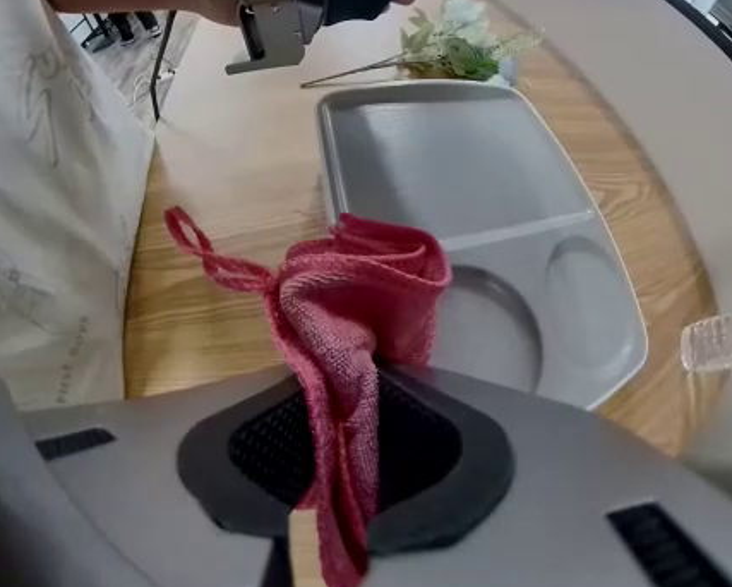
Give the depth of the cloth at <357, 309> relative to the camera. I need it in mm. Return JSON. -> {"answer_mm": 103}
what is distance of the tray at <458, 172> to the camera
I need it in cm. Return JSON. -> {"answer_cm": 16.1}
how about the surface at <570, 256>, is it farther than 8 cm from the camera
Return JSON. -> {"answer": true}
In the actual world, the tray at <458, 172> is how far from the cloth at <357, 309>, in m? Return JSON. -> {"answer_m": 0.126}
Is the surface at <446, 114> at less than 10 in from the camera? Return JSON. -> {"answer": true}
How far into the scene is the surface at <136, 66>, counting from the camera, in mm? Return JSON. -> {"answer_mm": 1242}
